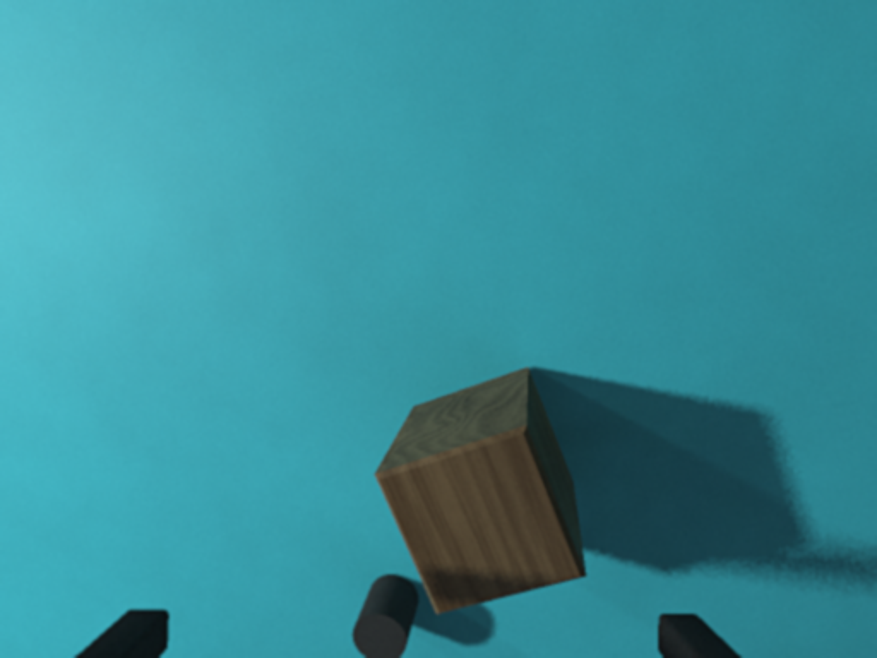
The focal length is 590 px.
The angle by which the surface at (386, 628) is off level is 1°.
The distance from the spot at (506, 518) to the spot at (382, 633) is 8 cm.
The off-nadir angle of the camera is 15°.
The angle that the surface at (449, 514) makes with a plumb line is 90°.
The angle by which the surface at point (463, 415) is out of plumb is 0°.
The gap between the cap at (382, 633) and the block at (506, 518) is 3 cm.
